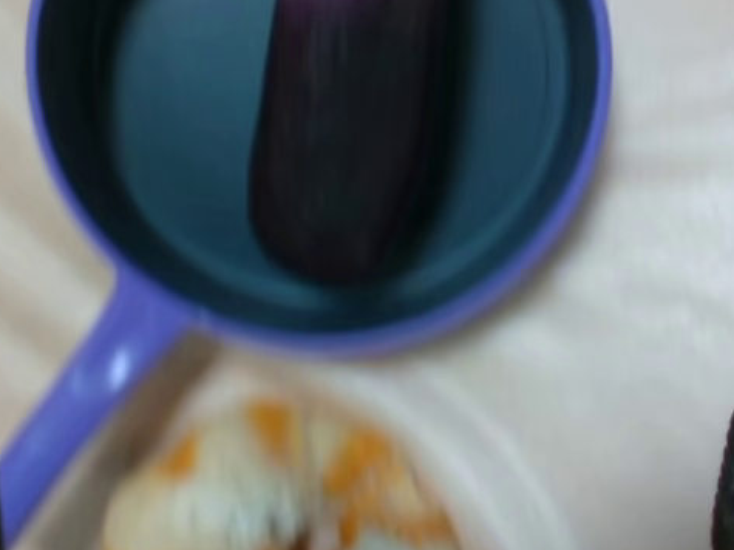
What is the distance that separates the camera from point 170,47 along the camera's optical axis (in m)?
0.267

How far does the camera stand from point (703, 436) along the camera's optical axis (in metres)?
0.289

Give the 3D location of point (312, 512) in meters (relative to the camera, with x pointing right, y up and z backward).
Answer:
(-0.016, -0.070, -0.279)

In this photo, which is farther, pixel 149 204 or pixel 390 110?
pixel 149 204

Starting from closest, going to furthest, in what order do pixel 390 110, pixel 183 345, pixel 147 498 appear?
pixel 390 110 < pixel 147 498 < pixel 183 345

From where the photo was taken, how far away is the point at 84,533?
1.001ft

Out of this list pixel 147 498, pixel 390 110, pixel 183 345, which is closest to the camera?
pixel 390 110

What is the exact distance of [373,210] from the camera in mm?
235

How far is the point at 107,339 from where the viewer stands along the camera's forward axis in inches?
10.36

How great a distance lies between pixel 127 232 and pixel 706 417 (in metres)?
0.179

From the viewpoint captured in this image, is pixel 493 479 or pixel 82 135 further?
pixel 493 479

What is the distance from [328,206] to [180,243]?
68 millimetres

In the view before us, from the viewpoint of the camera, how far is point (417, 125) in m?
0.230

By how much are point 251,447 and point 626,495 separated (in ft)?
0.383

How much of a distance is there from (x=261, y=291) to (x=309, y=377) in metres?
0.032

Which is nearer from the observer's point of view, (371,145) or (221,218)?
(371,145)

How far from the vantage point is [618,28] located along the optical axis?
10.34 inches

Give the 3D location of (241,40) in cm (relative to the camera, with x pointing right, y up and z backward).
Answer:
(-3.6, 6.7, -26.6)

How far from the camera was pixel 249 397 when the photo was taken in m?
0.288

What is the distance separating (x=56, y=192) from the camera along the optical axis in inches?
10.97

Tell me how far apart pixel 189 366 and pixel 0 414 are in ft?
0.206

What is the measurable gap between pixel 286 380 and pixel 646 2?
0.150m

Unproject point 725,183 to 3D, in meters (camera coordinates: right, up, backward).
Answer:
(0.101, 0.026, -0.271)
